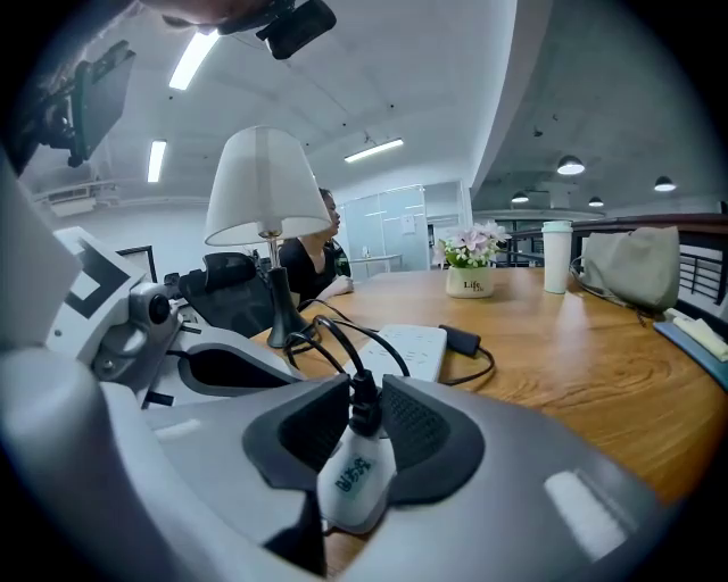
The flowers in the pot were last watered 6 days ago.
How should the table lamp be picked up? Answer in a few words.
By its dark stem, not the shade
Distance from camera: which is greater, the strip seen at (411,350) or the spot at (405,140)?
spot at (405,140)
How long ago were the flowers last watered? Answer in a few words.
6 days ago
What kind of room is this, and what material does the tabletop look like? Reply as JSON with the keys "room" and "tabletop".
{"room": "office", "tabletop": "wood"}
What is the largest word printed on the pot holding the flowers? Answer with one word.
Life
